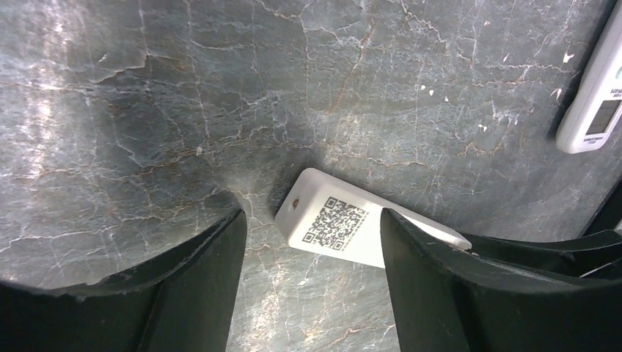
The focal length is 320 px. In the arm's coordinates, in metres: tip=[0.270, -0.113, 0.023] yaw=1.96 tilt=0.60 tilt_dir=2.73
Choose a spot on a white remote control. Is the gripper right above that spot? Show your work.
White remote control: at (327, 219)
Spot straight below the gripper: (311, 216)
Gap right in the image: about 0.006 m
Gap up in the image: about 0.000 m
Image right, in the arm's axes = (cos(yaw), sin(yaw)) = (cos(1.96), sin(1.96)) = (-0.379, 0.925)
Image up, in the arm's axes = (-sin(yaw), cos(yaw)) = (-0.925, -0.379)
Move = gap right * image right + gap up * image up = 0.006 * (-0.379, 0.925) + 0.000 * (-0.925, -0.379) = (-0.002, 0.006) m
Goal = tip + move = (0.270, -0.113) + (-0.002, 0.006) = (0.268, -0.107) m
Distance to move = sqrt((-0.002)^2 + 0.006^2) = 0.006 m
Lined up (within 0.02 m)? 0.006 < 0.02, so yes
